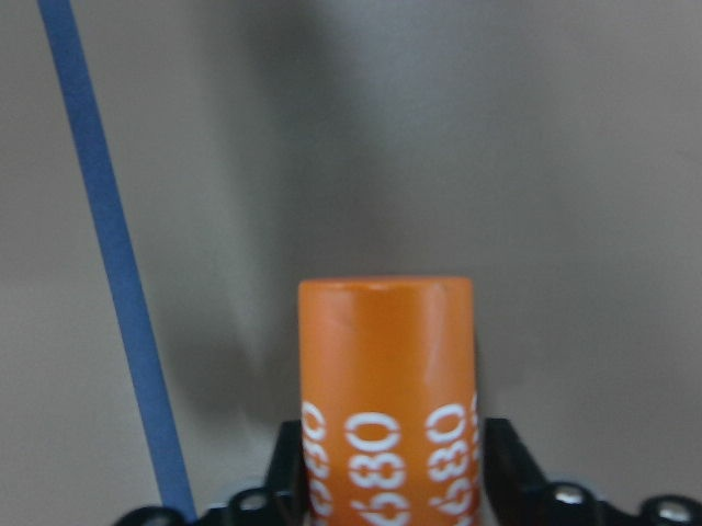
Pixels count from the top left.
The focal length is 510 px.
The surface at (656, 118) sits 16 cm from the camera.
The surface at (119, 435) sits 17 cm from the camera.
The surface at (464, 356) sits 13 cm from the camera.
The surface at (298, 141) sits 17 cm from the camera.
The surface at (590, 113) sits 16 cm from the camera.
